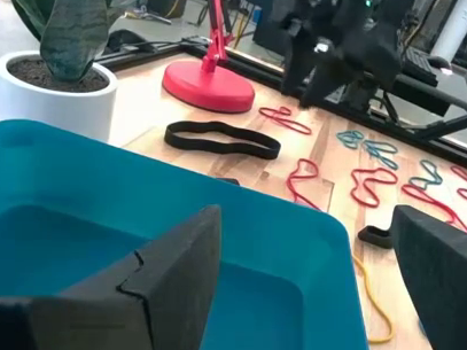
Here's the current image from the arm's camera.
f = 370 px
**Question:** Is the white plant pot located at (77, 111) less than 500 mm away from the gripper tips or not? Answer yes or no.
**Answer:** Yes.

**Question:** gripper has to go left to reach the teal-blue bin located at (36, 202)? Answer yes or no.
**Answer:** Yes.

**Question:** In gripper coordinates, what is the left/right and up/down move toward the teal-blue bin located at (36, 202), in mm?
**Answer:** It's 191 mm left and 72 mm down.

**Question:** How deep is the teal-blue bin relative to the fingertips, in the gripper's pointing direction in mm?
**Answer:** Looks like 153 mm.

